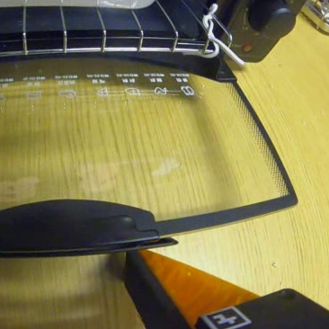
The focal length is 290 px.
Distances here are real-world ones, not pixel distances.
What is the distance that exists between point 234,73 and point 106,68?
5.25 inches

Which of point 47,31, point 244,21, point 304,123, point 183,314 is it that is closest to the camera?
point 183,314

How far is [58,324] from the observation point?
13.5cm

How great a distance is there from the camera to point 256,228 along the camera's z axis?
0.700 ft

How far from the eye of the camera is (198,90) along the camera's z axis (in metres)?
0.237

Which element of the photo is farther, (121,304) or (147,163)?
(147,163)

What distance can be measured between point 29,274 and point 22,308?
0.080ft

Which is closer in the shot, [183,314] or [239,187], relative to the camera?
[183,314]

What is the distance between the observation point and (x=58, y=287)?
0.473 feet

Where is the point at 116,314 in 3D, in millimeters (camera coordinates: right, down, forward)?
(-19, 99, 147)

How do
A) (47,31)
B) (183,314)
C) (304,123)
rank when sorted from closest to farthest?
(183,314), (47,31), (304,123)

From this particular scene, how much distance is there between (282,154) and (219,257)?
0.384ft

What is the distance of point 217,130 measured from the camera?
22.7cm

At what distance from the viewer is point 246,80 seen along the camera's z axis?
27.8 centimetres

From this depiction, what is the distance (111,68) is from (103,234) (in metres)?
0.156

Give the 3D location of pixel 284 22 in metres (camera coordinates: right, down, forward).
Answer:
(0.101, -0.111, 0.185)

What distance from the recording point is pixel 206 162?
0.210 m

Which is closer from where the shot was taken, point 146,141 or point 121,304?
point 121,304

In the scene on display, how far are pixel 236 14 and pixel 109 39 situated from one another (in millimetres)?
93

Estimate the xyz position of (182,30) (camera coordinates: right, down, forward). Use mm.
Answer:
(19, -103, 186)

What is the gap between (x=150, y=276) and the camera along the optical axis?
0.124m

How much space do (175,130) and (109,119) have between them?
0.157 feet

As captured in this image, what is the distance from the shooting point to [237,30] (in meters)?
0.195
